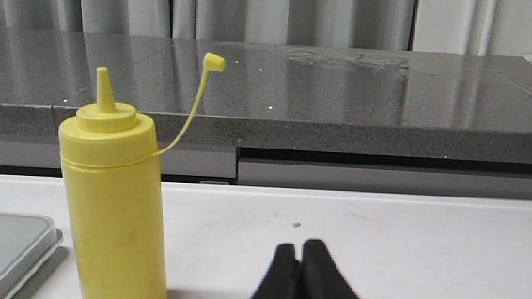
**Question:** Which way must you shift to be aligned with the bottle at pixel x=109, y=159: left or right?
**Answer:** Left

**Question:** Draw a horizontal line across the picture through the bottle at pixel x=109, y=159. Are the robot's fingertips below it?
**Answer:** Yes

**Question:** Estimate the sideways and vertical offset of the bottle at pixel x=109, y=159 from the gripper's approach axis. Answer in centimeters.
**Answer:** 12.5 centimeters left, 3.9 centimeters down

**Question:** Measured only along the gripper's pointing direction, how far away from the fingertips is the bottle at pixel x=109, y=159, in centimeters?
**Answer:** 17.8 centimeters

